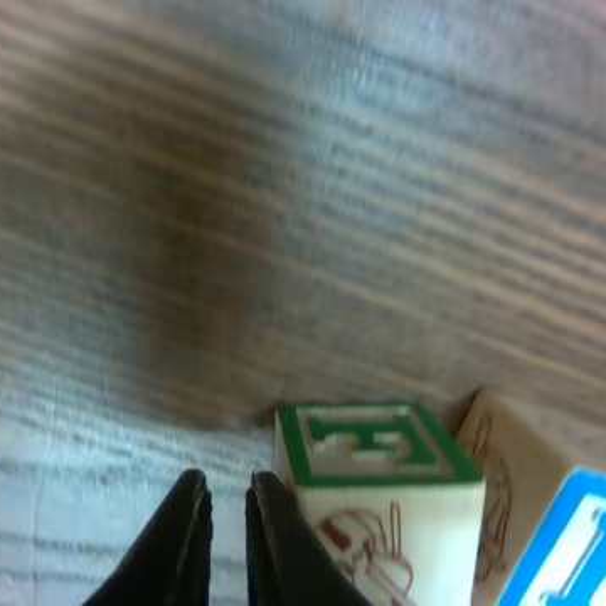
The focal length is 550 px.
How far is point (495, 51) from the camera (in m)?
0.09
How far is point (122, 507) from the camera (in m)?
0.12
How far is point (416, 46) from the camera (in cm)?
9.4
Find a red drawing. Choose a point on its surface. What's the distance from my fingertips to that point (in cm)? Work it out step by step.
Where the fingertips would meet: at (224, 501), depth ≈ 9.5 cm
Red drawing: at (502, 502), depth ≈ 9.5 cm
Ahead = object depth - fingertip depth = 9.5 - 9.5 = 0.0 cm
Right of the fingertips ≈ 4.8 cm
Down from the fingertips ≈ 0.0 cm
Distance = √(ahead² + right² + down²) = √(0.0² + 4.8² + 0.0²) = 4.8 cm
